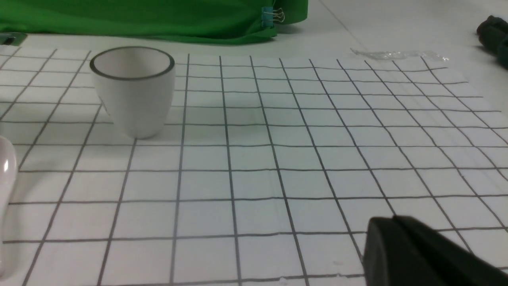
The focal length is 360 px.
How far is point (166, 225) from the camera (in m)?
0.289
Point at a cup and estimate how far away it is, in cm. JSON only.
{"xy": [133, 70], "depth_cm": 37.7}
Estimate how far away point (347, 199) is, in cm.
32.9
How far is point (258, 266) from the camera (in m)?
0.265
